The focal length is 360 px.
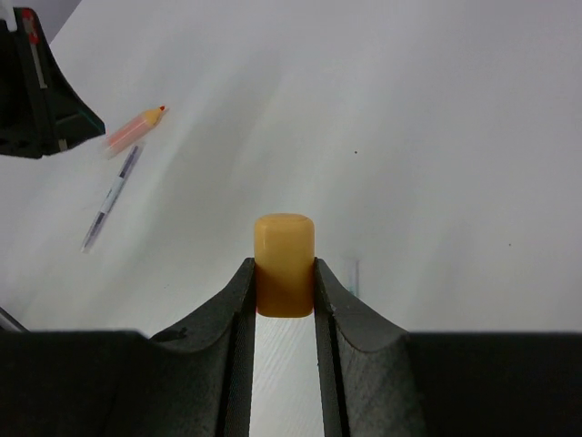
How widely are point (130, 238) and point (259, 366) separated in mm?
210

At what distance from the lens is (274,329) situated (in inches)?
13.37

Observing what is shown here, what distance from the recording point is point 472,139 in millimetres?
349

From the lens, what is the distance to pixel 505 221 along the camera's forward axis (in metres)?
0.319

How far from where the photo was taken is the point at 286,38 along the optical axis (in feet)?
1.467

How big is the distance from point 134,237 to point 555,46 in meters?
0.495

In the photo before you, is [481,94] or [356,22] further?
[356,22]

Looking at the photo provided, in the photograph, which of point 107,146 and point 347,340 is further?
point 107,146

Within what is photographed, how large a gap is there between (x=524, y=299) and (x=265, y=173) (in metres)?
0.271

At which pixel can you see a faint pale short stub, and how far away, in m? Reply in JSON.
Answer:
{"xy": [355, 276], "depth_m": 0.336}

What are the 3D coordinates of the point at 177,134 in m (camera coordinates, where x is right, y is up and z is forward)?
(-0.139, 0.106, 0.441)

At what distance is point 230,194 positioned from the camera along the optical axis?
39.6 cm

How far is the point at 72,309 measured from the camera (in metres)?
0.401

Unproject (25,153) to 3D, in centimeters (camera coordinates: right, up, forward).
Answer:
(-19.9, 5.0, 26.5)

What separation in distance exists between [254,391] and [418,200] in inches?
9.35

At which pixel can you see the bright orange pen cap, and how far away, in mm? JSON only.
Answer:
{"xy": [284, 262], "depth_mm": 133}

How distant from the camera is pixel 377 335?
7.4cm

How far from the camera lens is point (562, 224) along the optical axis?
307 mm

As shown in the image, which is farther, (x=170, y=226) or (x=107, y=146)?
(x=107, y=146)
